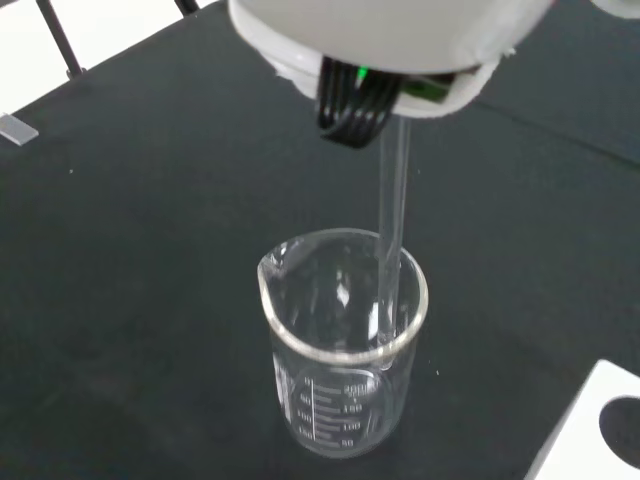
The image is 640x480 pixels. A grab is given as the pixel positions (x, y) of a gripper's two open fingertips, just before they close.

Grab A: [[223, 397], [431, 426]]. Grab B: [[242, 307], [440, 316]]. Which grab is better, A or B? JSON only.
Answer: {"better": "B", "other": "slips"}

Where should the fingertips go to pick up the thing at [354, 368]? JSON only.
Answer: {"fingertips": [[237, 326], [443, 330]]}

